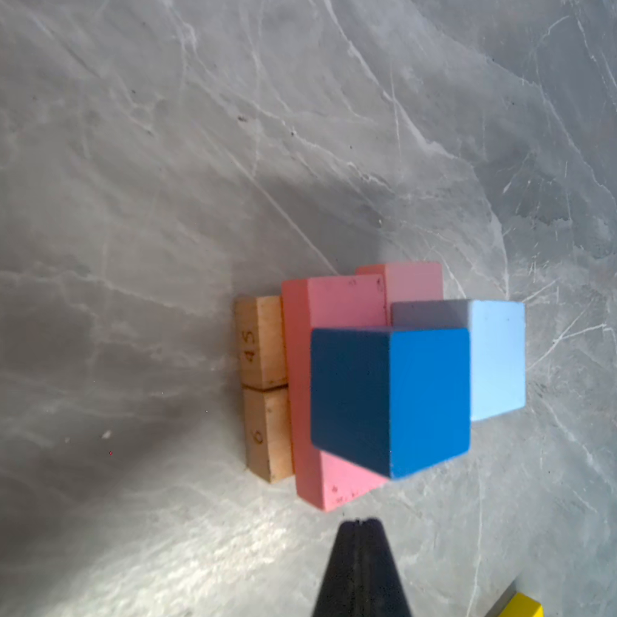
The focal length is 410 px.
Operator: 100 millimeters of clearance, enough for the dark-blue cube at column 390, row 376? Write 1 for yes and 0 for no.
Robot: 1
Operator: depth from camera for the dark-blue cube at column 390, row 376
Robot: about 86 millimeters
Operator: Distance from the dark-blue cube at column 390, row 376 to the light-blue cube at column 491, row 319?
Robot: about 41 millimeters
